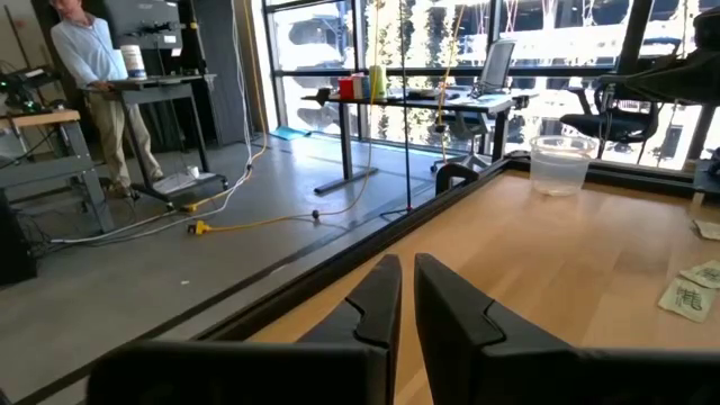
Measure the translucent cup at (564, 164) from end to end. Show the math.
Real size ≈ 10.3 cm
Edge pixels: (564, 136), (564, 195)
Apparent size = 195 - 136 = 59 px
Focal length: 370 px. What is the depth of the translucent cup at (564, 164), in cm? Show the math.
Depth = focal length * real size / apparent size = 370 * 10.3 / 59 = 64.6 cm
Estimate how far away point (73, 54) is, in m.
2.346
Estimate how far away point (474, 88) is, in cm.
254.8
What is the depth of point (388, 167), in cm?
344.3
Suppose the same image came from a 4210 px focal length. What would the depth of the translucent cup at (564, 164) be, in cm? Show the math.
Depth = focal length * real size / apparent size = 4210 * 10.3 / 59 = 735.0 cm
